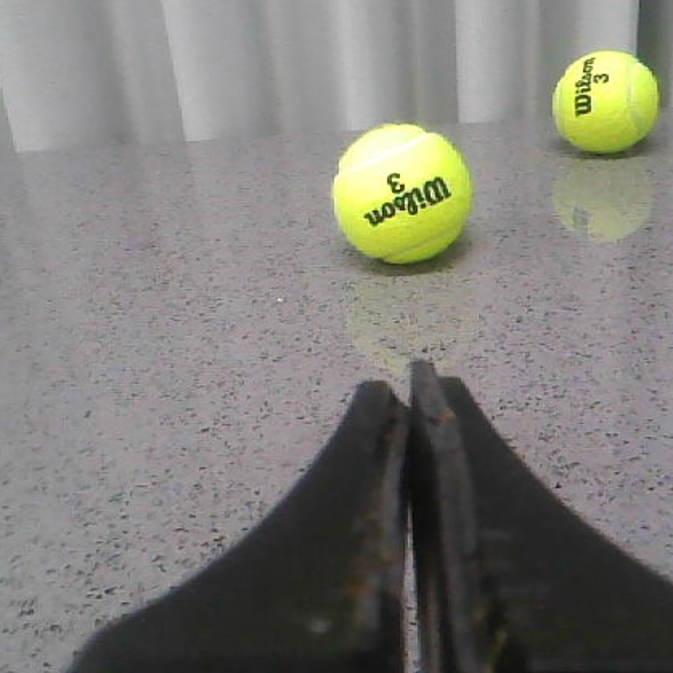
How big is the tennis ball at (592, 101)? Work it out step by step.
Actual size ≈ 6.5 cm
Endpoints: (553, 101), (657, 101)
Apparent size = 657 - 553 = 104 px
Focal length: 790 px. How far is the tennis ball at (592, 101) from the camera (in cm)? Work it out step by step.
Depth = focal length · actual size / apparent size = 790 · 6.5 / 104 = 49.4 cm
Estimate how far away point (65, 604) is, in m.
0.206
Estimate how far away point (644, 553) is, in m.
0.206
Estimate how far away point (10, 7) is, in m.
0.604
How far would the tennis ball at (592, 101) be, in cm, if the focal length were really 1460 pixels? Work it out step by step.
Depth = focal length · actual size / apparent size = 1460 · 6.5 / 104 = 91.2 cm
